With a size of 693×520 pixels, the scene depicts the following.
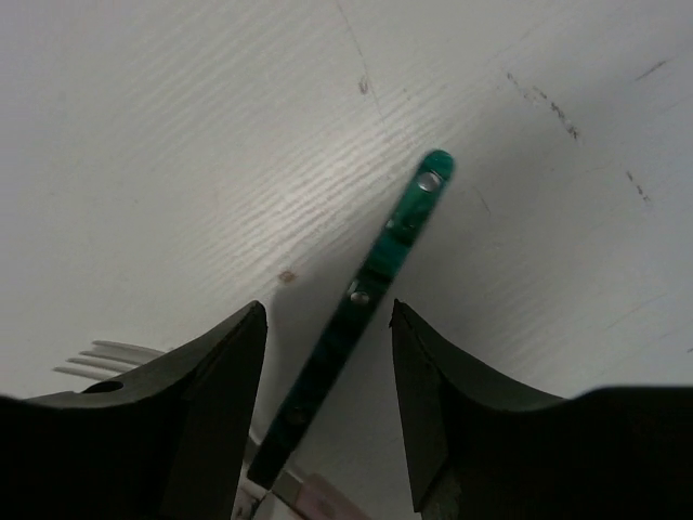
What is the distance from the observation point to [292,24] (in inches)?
5.78

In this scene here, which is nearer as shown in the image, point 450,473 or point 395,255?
point 450,473

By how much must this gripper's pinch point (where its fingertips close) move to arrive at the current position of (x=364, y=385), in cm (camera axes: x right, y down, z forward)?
(1.3, 2.9, 1.2)

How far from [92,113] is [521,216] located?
0.161 meters

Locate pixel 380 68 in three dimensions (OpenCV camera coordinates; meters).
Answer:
(0.012, -0.069, 0.147)

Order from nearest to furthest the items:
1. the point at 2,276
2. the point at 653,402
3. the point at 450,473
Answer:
the point at 653,402 < the point at 450,473 < the point at 2,276

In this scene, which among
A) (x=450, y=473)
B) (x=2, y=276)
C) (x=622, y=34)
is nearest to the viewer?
(x=450, y=473)

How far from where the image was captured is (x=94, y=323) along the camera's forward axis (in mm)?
166

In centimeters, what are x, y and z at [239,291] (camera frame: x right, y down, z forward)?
(-4.1, 1.0, 16.0)

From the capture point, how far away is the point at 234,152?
15.4cm

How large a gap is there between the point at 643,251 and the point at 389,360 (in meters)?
0.098

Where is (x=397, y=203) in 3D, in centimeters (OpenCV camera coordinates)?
(1.8, -2.3, 15.2)

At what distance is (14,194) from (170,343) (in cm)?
8.3

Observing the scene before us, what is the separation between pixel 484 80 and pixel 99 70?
139 millimetres

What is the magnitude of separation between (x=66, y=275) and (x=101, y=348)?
31mm

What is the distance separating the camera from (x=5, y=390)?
173 millimetres

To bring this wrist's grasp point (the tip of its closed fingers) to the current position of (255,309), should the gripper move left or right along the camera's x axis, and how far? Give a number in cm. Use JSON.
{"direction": "left", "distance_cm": 2.3}

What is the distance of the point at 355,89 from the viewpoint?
14.8 centimetres

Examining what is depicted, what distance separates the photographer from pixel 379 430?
0.163 m

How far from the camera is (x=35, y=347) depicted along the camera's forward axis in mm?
169

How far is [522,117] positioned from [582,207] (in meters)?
0.038

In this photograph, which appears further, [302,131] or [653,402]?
[302,131]

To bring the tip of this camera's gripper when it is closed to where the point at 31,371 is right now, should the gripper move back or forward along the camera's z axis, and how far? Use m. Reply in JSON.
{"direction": "forward", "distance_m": 0.021}

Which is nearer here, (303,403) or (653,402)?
(653,402)

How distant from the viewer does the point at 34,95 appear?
0.156m

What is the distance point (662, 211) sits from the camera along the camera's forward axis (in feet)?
0.478

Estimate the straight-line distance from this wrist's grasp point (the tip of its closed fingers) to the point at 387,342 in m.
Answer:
0.026
